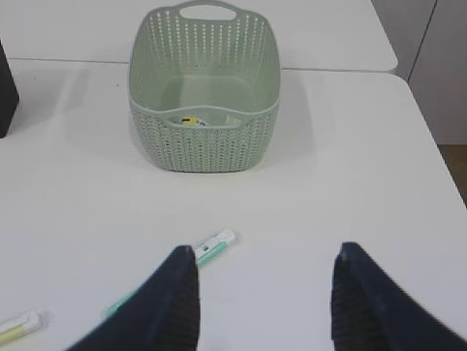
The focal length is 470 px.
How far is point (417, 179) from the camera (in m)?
0.523
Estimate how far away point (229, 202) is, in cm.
48.1
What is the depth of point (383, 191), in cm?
50.8
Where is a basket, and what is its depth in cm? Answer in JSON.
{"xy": [203, 89], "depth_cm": 61.4}
